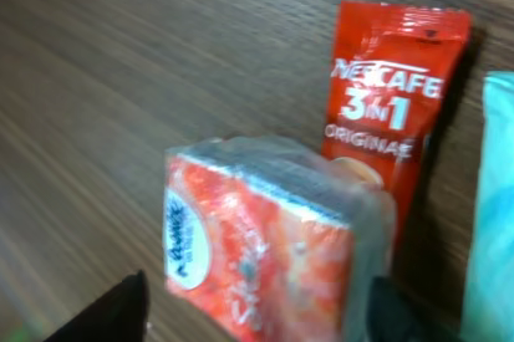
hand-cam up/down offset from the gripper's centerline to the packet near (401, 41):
2.1 inches up
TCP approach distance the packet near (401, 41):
1.3 inches
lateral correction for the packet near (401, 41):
1.5 inches to the right
